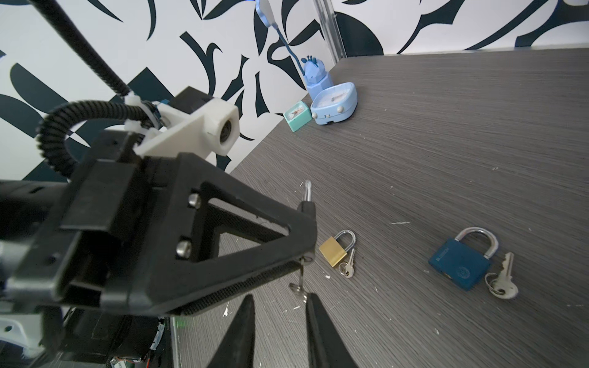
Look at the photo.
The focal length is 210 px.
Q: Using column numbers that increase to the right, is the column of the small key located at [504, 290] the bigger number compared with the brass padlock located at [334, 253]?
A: Yes.
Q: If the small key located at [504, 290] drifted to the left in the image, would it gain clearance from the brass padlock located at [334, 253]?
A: No.
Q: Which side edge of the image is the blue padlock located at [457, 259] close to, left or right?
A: Right.
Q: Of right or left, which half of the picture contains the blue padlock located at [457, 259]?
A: Right.
